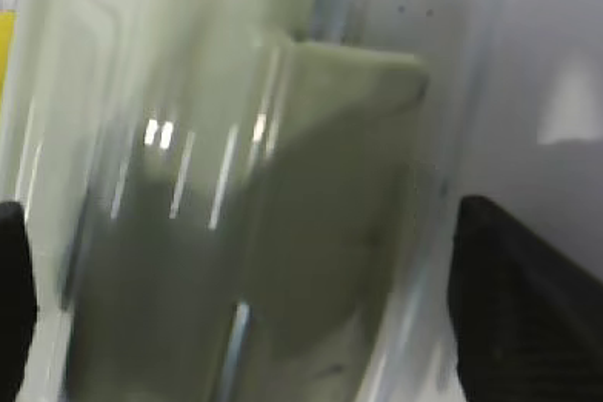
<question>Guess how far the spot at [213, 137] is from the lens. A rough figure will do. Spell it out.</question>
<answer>nine centimetres</answer>
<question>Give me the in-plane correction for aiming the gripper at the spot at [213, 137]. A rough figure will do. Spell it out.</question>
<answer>left zero centimetres, up three centimetres</answer>
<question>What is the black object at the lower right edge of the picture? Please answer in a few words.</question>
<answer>A gripper finger.</answer>
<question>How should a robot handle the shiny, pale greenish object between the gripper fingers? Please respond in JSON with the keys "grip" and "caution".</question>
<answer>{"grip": "Close the fingers slowly on opposite sides with gentle, even force.", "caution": "The glossy surface may be slippery, so confirm that the hold is secure before lifting."}</answer>
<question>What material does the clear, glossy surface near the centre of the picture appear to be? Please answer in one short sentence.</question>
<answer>It appears to be made of transparent plastic.</answer>
